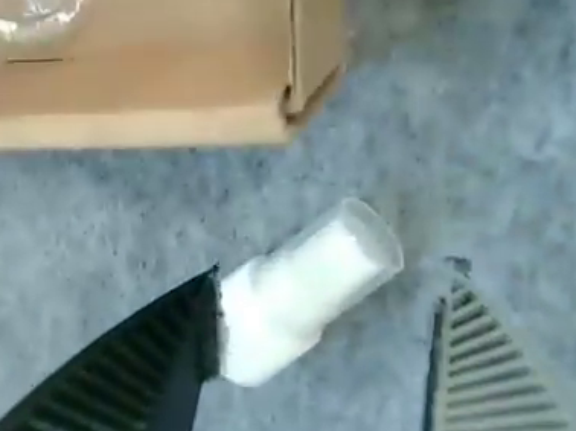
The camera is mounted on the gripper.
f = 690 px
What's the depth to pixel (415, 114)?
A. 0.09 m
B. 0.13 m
B
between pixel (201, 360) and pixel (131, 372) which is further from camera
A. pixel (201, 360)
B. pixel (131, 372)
A
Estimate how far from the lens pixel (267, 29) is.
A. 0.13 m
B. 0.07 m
A
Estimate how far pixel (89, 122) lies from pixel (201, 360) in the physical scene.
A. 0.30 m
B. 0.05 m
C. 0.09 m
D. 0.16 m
B
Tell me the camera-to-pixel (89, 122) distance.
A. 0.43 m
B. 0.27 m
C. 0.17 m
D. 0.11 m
D
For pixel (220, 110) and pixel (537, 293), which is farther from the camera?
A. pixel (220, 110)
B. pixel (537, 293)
B
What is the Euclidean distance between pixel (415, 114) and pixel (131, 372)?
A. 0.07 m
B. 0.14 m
A
